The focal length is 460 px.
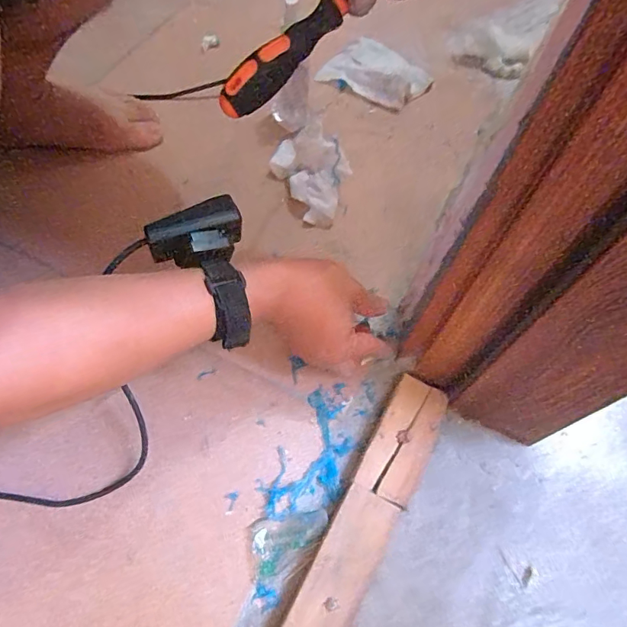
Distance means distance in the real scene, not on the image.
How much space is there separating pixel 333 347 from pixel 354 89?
43.9 cm

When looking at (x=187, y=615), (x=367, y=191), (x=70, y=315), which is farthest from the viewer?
(x=367, y=191)

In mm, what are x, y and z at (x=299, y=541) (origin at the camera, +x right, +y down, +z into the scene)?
(-13, 181, 348)

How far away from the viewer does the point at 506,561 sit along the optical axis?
36.5 cm

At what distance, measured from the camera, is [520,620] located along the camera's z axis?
13.50 inches

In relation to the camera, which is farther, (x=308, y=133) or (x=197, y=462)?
(x=308, y=133)

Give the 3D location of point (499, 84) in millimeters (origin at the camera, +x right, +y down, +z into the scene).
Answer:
(246, -305, 674)

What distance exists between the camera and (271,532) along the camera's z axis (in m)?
0.350

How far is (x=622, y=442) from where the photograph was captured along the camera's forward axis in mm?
421

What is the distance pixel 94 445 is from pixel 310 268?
238 millimetres

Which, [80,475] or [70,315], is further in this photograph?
[80,475]

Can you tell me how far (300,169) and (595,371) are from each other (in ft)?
1.197

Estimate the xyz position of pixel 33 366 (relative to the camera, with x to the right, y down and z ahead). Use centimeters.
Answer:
(-15.0, 2.9, 23.1)

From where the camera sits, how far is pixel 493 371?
359mm

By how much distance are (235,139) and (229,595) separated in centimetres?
50.6

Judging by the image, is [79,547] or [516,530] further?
[516,530]

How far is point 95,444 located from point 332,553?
0.217m

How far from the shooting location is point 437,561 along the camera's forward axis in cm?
36.1

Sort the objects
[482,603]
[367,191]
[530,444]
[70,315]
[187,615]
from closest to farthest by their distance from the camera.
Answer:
[70,315], [187,615], [482,603], [530,444], [367,191]

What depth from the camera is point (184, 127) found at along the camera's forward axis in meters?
0.588

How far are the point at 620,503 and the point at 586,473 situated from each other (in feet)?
0.105

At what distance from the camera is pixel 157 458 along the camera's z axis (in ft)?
1.229

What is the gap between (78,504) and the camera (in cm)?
34.8
